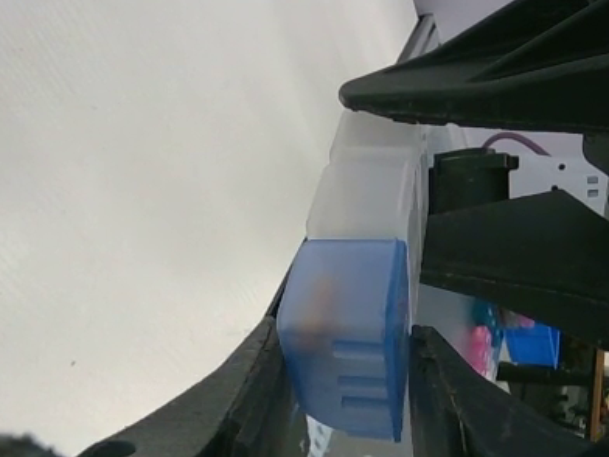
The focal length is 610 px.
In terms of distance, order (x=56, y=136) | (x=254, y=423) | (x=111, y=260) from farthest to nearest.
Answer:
(x=111, y=260)
(x=56, y=136)
(x=254, y=423)

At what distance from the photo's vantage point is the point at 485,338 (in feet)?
2.908

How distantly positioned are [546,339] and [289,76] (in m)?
0.764

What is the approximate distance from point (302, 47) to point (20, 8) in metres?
0.251

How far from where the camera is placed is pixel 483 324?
2.958ft

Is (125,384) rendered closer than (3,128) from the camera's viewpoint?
No

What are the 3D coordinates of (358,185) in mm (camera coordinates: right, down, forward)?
(13, -10, 143)

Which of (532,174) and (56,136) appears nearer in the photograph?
(56,136)

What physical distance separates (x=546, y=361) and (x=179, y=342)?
90.3 cm

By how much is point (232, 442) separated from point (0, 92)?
256 millimetres

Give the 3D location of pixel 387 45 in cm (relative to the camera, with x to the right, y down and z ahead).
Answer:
(9.0, -19.6, 65.9)

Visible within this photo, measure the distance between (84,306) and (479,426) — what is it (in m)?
0.273

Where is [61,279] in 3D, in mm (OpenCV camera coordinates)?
(-117, 25, 305)

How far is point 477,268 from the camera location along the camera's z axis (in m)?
0.167

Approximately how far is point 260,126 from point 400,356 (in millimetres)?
348

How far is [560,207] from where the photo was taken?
18.9 cm

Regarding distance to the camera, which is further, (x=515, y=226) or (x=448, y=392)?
(x=515, y=226)

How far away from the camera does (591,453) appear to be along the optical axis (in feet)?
0.122

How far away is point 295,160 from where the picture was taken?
49.2 cm

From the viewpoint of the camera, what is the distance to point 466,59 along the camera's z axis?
16.4 centimetres

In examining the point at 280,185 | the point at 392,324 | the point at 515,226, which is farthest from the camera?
the point at 280,185

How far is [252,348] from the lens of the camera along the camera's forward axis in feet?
0.384

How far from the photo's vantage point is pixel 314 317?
11.7 cm
